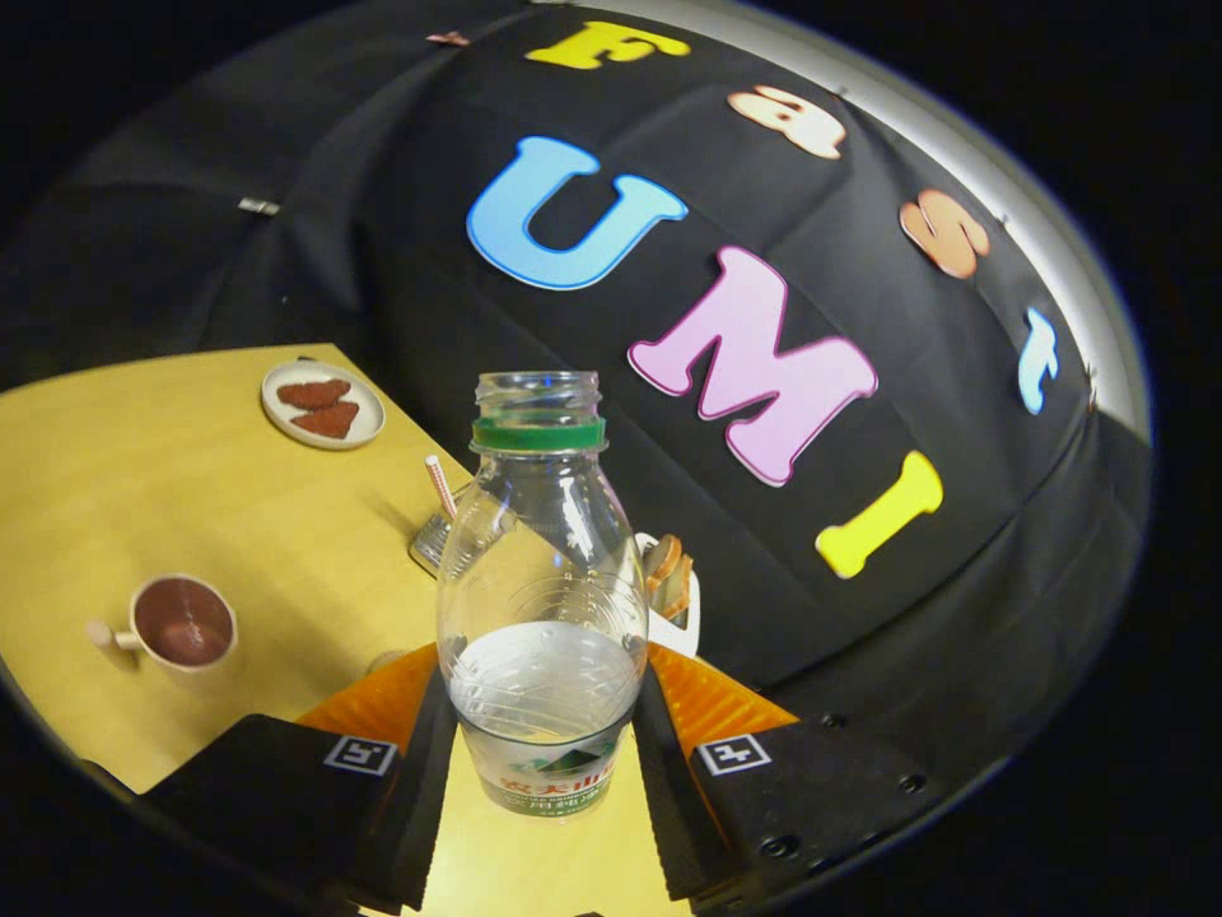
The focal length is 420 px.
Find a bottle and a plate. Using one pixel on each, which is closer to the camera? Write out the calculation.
Bottle: at (541, 613), depth: about 9.0 cm
Plate: at (363, 436), depth: about 59.4 cm
Comparison: 9.0 < 59.4
Closer to the camera: bottle
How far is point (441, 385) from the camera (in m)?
0.709
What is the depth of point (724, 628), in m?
0.725
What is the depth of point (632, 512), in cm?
69.2
